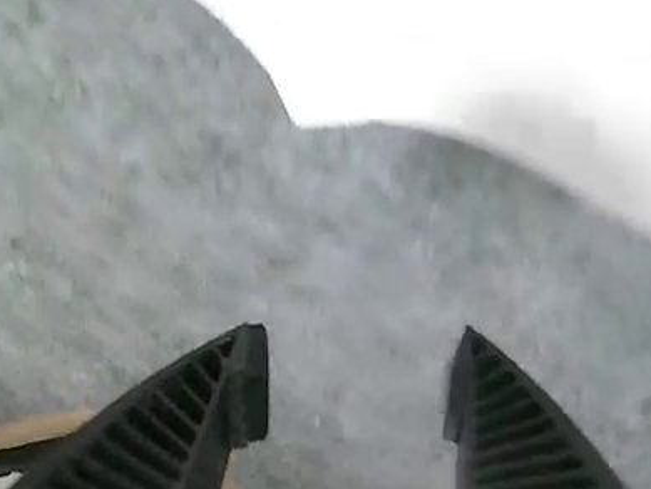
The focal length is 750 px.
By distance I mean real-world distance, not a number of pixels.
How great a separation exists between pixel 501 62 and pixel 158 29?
0.067m

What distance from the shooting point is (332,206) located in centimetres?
17.0

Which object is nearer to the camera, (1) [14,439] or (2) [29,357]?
(2) [29,357]

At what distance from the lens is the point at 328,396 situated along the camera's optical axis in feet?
0.677

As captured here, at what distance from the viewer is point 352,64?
148 millimetres

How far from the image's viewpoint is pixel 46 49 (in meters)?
0.152

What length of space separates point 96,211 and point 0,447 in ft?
0.351

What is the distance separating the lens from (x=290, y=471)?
0.225 m

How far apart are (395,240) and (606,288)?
5.0 cm

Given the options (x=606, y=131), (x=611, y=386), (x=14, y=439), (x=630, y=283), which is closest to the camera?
(x=606, y=131)

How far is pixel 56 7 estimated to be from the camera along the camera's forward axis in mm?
146

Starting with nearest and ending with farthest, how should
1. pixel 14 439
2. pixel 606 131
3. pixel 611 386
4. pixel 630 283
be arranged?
pixel 606 131
pixel 630 283
pixel 611 386
pixel 14 439

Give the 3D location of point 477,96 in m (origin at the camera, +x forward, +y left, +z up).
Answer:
(0.150, -0.030, 0.030)

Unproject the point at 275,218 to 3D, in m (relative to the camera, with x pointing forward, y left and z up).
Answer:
(0.173, 0.012, 0.006)

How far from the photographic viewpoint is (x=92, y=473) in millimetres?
94

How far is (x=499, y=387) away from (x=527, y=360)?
84mm

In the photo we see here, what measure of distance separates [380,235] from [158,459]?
8.7 cm

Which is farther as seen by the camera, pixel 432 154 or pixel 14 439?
pixel 14 439

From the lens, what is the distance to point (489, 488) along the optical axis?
93 mm

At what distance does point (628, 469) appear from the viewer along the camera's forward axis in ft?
0.700

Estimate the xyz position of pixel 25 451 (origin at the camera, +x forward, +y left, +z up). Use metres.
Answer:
(0.237, 0.094, -0.065)

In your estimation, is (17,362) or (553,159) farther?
(17,362)

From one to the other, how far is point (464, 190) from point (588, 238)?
0.030m
